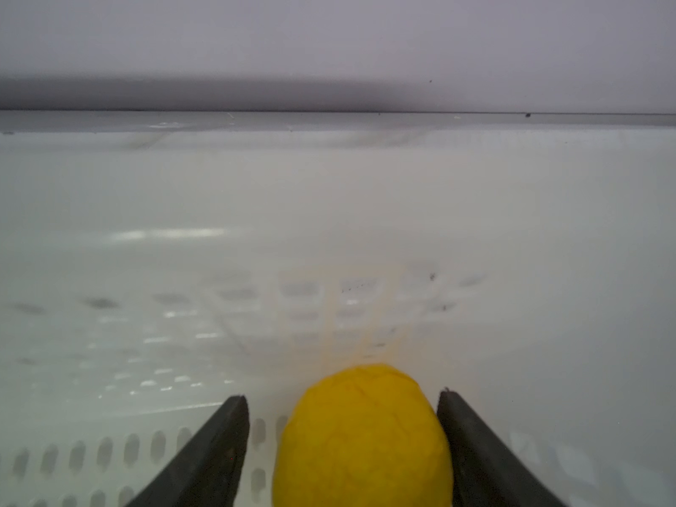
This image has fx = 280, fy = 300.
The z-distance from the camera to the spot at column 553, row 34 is 13.3 centimeters.
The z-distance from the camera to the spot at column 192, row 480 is 6.4 centimeters.
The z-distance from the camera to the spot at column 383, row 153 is 14.7 centimeters.
